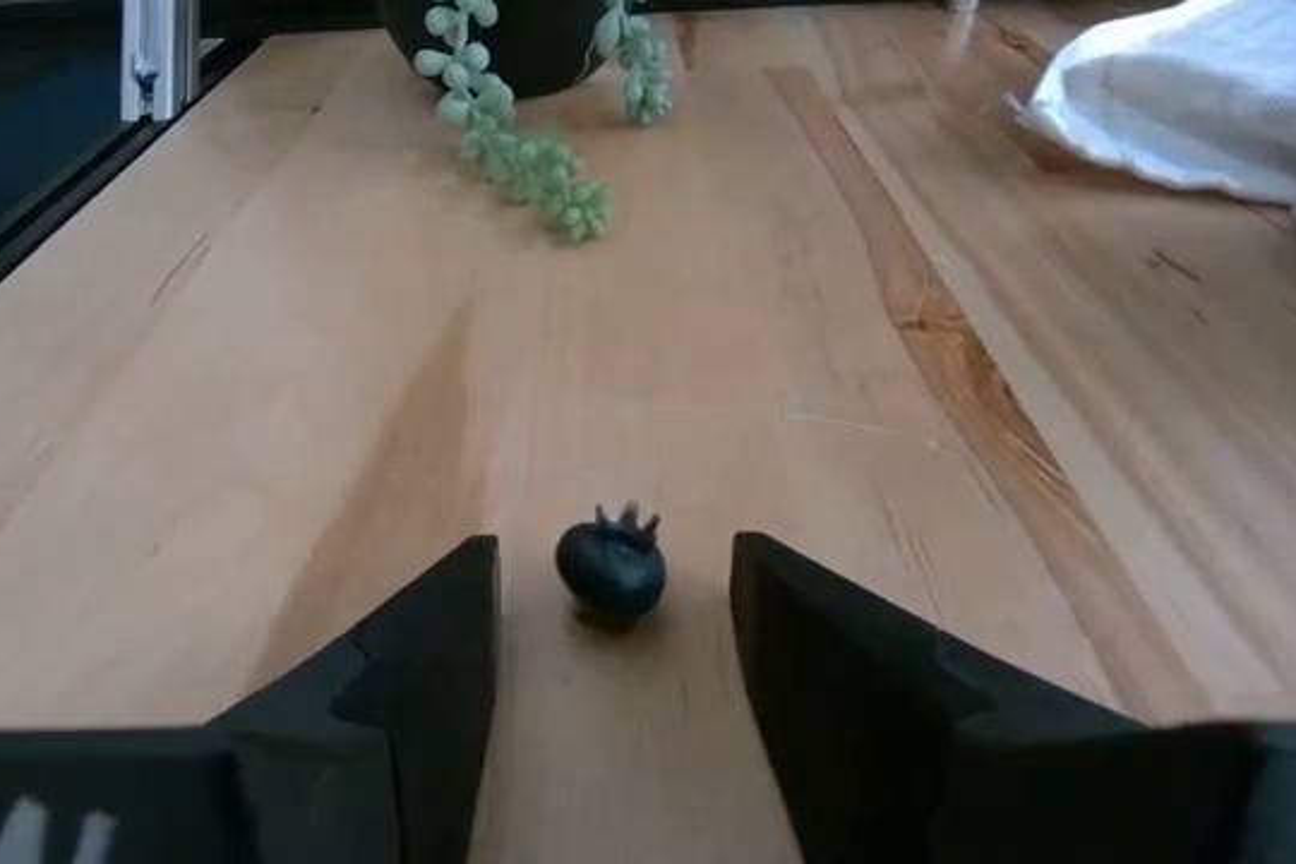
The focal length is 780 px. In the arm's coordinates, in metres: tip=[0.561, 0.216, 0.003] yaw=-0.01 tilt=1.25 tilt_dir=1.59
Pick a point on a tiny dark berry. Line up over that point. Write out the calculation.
Tiny dark berry: at (608, 572)
Spot straight below the gripper: (629, 564)
Error right in the picture: about -0.003 m
Error up in the picture: about -0.004 m
Picture right, in the arm's axes = (cos(yaw), sin(yaw)) = (cos(-0.01), sin(-0.01)) = (1.000, -0.010)
Picture up, in the arm's axes = (-sin(yaw), cos(yaw)) = (0.010, 1.000)
Move = error right * picture right + error up * picture up = -0.003 * (1.000, -0.010) + (-0.004) * (0.010, 1.000) = (-0.003, -0.004) m
Target = tip + move = (0.561, 0.216) + (-0.003, -0.004) = (0.558, 0.212) m
Distance to move = sqrt((-0.003)^2 + (-0.004)^2) = 0.005 m
Lined up already (within 0.02 m)? 0.005 < 0.02, so yes
